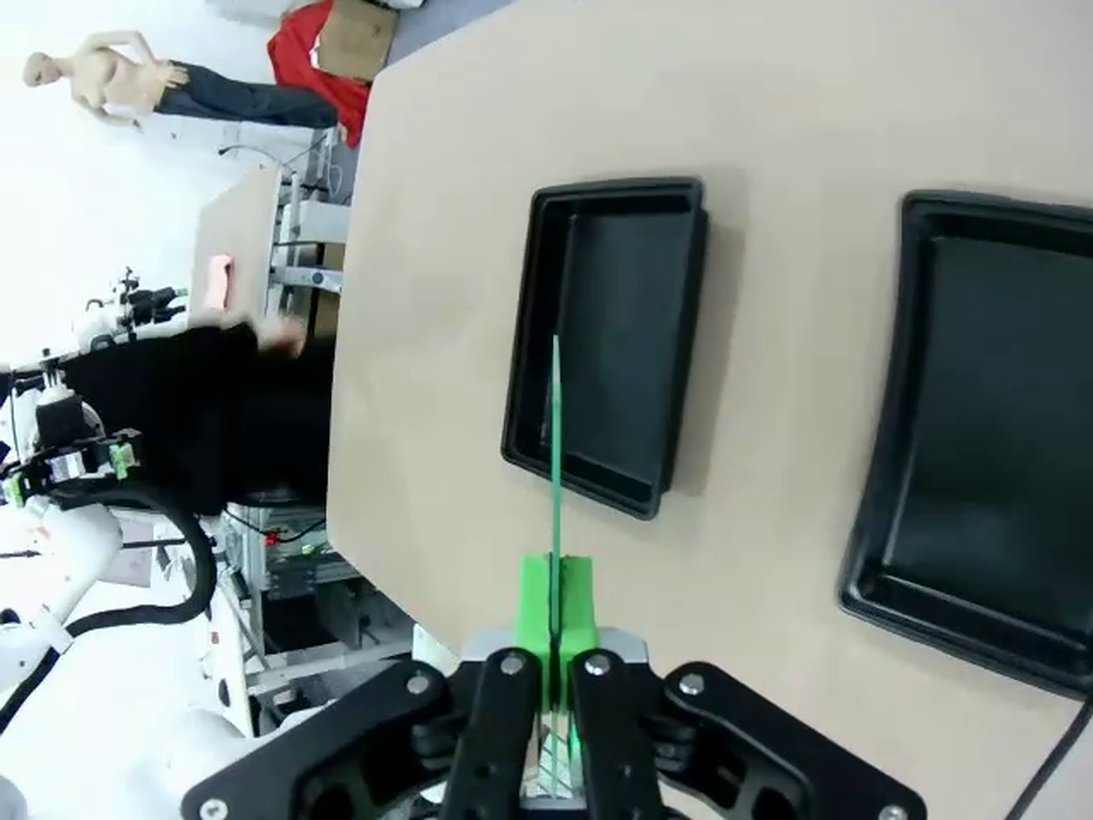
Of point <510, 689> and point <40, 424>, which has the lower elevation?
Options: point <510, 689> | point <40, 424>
point <510, 689>
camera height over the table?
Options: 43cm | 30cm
30cm
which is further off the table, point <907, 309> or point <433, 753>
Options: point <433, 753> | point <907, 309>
point <433, 753>
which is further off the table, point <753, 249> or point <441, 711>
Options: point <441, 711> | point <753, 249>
point <441, 711>
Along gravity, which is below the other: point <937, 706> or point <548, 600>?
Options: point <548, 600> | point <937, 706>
point <937, 706>
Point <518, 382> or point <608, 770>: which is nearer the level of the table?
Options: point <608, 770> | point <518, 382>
point <518, 382>
